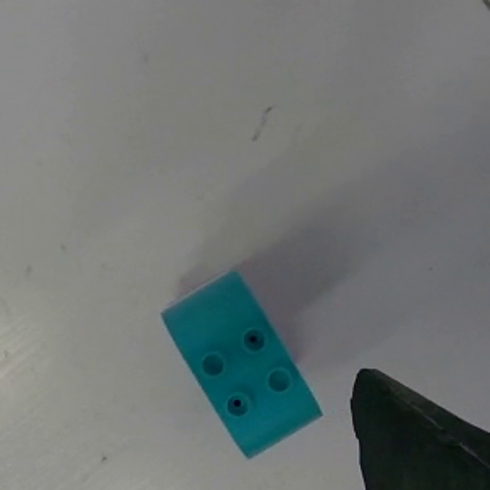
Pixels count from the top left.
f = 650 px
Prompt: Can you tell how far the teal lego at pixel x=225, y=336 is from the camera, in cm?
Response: roughly 22.2 cm

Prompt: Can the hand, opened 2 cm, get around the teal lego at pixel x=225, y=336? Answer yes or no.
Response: no

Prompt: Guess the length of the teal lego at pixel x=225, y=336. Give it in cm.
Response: roughly 6.0 cm

